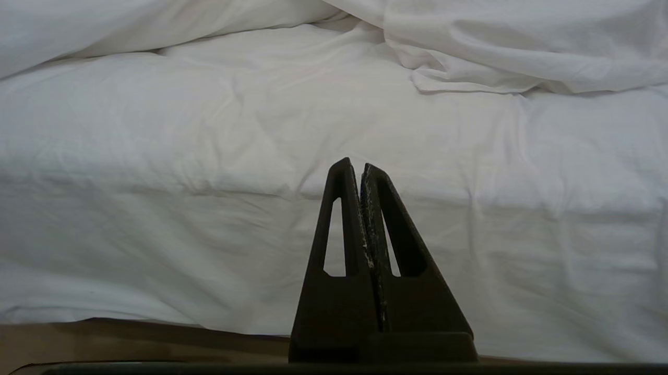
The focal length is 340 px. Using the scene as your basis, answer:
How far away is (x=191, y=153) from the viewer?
12.35 inches

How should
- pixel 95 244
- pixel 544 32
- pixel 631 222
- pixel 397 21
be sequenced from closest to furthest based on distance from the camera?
pixel 631 222 → pixel 544 32 → pixel 397 21 → pixel 95 244

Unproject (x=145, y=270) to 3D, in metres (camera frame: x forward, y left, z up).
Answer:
(0.402, 0.226, -0.097)

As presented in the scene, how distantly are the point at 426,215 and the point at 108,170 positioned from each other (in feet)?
0.986

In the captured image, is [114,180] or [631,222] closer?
[631,222]

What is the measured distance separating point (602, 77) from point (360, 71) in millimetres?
229

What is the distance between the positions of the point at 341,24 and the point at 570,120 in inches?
12.88

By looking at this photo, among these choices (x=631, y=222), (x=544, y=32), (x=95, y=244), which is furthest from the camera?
(x=95, y=244)

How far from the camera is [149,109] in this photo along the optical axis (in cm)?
34.0

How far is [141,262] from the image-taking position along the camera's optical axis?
394 millimetres

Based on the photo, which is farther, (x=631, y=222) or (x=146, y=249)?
(x=146, y=249)

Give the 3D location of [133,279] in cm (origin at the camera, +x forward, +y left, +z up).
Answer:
(42.5, 25.5, -11.5)

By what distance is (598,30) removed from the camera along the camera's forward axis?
0.301m

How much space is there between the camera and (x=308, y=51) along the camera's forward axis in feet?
1.359

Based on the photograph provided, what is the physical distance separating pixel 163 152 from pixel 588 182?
1.236 ft

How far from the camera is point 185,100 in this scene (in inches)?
13.57

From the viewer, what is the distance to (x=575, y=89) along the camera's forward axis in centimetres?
32.2

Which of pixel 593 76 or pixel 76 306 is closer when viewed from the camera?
pixel 593 76

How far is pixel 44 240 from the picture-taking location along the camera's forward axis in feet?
1.323

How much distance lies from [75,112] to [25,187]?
9.4 centimetres

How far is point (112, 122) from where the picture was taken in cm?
33.4

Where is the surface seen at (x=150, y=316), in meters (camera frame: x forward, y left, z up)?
(0.439, 0.241, -0.166)

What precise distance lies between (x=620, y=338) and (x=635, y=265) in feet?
0.313
